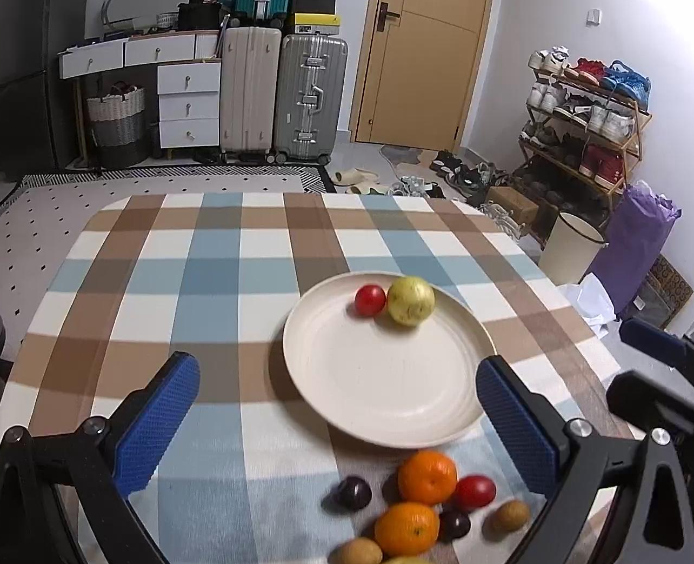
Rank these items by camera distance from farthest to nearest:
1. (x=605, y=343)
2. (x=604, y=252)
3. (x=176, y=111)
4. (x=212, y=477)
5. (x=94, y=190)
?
(x=176, y=111) → (x=94, y=190) → (x=604, y=252) → (x=605, y=343) → (x=212, y=477)

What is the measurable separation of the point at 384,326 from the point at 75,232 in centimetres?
134.1

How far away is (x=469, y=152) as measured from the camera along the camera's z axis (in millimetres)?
2352

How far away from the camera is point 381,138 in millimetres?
2304

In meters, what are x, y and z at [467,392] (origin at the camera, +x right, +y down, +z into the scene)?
(0.109, 0.102, 0.277)

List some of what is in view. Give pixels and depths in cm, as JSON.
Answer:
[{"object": "white bin", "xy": [573, 247], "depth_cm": 108.5}, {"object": "cream plate", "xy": [389, 379], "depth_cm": 28.2}, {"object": "table", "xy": [141, 298], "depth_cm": 30.2}, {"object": "shoe rack", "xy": [584, 125], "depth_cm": 107.6}, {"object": "yellow-green fruit", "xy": [411, 300], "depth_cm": 30.4}, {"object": "door", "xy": [427, 28], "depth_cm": 176.7}]

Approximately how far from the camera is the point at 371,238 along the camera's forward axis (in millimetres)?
460

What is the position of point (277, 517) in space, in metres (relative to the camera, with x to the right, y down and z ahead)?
(-0.045, 0.159, 0.179)

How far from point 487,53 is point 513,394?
9.035 feet

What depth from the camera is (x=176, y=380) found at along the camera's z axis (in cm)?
9.1

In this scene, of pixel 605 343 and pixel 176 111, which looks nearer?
pixel 605 343

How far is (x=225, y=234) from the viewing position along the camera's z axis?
1.355 feet

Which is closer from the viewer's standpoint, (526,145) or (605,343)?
(605,343)

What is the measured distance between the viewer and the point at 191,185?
1.41 metres

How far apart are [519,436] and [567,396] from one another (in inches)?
11.65

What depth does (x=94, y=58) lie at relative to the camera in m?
1.02

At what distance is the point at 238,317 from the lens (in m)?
0.31

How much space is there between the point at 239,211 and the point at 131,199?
0.633 feet
